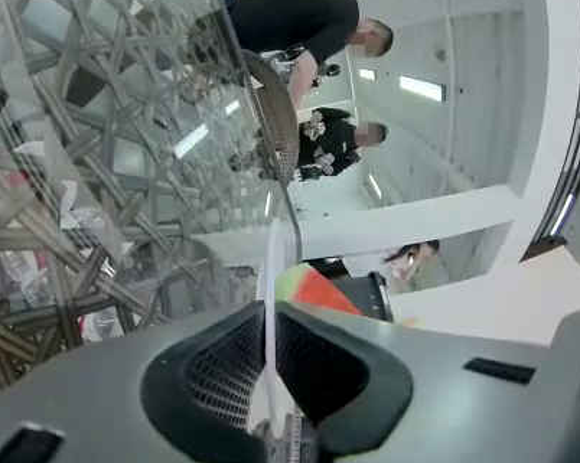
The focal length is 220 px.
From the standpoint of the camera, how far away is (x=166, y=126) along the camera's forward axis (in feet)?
0.42

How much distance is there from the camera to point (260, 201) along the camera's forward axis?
1.034 feet

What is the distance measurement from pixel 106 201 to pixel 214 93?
0.18 m

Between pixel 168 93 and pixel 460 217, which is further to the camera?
pixel 460 217

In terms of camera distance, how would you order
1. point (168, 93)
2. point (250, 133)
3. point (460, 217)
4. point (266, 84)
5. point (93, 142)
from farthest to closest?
point (460, 217), point (266, 84), point (250, 133), point (168, 93), point (93, 142)

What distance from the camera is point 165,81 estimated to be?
0.409 ft

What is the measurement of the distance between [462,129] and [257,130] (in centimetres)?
281.8

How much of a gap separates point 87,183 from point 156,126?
0.225 feet

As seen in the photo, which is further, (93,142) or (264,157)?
(264,157)

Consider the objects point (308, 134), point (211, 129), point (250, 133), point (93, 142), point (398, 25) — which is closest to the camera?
point (93, 142)

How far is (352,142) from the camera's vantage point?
1806mm

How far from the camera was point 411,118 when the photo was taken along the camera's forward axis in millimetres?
3138

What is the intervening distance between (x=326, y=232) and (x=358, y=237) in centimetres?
21.7

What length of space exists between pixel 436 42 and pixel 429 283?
3.79m

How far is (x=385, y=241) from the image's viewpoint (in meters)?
1.49

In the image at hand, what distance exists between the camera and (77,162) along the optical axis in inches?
2.63

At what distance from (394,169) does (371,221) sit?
3.70 meters

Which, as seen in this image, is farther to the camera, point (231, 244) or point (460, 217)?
point (460, 217)

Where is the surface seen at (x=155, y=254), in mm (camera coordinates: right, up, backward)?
(-79, -16, -115)

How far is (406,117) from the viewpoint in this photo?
129.68 inches

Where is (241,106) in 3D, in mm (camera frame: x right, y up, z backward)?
(-69, 183, -278)

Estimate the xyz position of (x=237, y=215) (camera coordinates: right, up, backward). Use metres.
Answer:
(-0.058, 0.017, -0.235)

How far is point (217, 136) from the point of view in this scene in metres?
0.20
